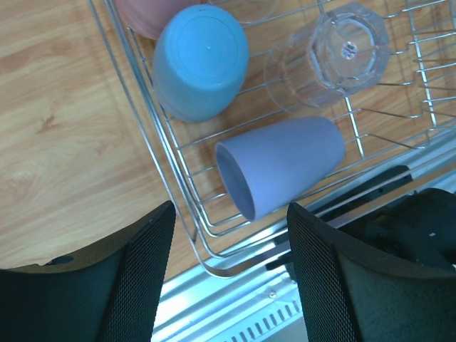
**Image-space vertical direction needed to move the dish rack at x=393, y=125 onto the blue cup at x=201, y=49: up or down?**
Up.

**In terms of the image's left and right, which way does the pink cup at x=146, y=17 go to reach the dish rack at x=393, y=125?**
Right.

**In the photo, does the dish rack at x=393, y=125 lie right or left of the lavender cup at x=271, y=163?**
Right.

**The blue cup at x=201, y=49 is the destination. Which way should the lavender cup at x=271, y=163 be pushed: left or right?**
Left.

